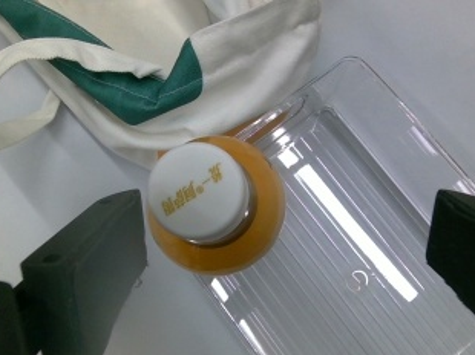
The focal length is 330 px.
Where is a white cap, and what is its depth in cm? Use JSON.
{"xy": [198, 187], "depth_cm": 9.8}
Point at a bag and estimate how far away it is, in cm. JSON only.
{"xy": [180, 66], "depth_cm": 18.1}
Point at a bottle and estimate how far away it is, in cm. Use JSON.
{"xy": [216, 195], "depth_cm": 9.8}
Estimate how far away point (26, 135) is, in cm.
25.2
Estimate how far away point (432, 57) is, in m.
0.282
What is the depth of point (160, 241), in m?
0.135
